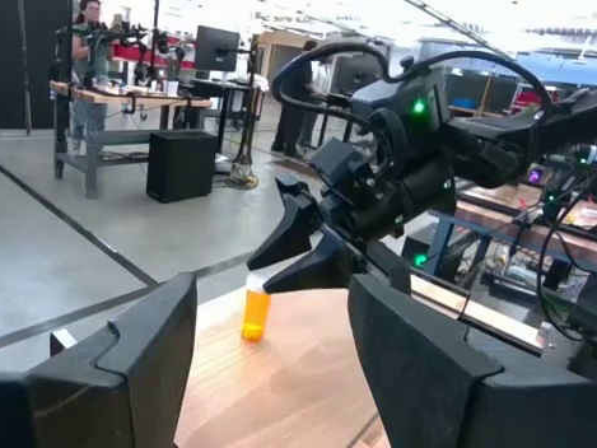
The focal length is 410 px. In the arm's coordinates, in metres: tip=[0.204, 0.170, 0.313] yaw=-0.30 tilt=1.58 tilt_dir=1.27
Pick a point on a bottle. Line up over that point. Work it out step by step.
Bottle: pixel (259, 299)
Spot straight below the gripper: below the picture
Gap right in the picture ≈ 0.022 m
Gap up in the picture ≈ 0.231 m
Picture right, in the arm's axes = (cos(yaw), sin(yaw)) = (cos(-0.30), sin(-0.30)) = (0.955, -0.296)
Picture up, in the arm's axes = (-sin(yaw), cos(yaw)) = (0.296, 0.955)
Move = gap right · picture right + gap up · picture up = 0.022 · (0.955, -0.296) + 0.231 · (0.296, 0.955) = (0.089, 0.214) m
New position = tip + move = (0.204, 0.170) + (0.089, 0.214) = (0.293, 0.384) m
Distance to move = √(0.089² + 0.214²) = 0.232 m
Lined up before moving (within 0.02 m)? 0.232 ≥ 0.02, so no
